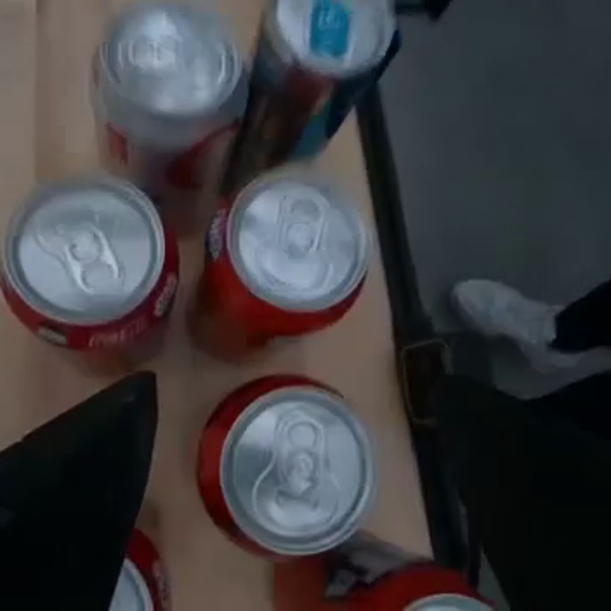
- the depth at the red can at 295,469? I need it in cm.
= 18.8
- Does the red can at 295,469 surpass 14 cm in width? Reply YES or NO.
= NO.
